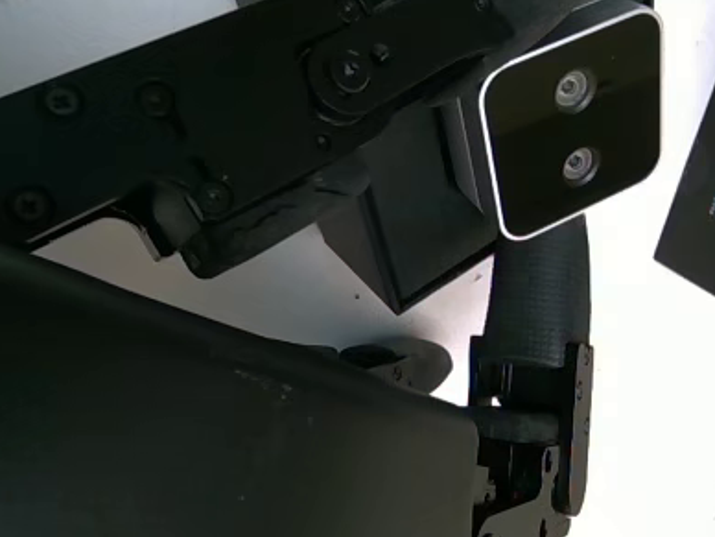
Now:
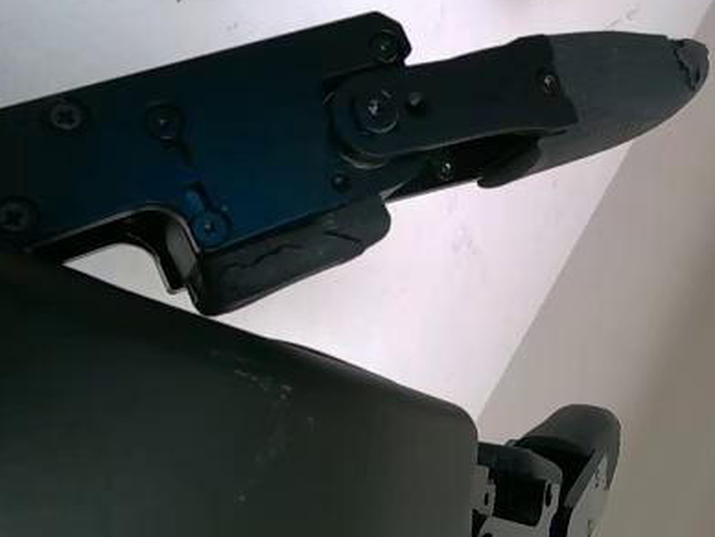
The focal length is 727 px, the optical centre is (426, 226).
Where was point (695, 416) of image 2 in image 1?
out of view
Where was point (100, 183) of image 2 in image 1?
on the gripper
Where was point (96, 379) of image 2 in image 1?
on the gripper
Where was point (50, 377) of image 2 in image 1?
on the gripper
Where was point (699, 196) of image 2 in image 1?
out of view
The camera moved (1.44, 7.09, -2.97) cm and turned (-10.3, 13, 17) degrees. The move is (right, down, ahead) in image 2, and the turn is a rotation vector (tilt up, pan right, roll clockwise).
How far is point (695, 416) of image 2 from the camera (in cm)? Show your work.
In image 1: out of view, so can't triangulate
Estimated depth ≈ 64.9 cm
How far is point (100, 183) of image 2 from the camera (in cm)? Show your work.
In image 1: it moves with the camera, so can't triangulate
Estimated depth ≈ 7.4 cm
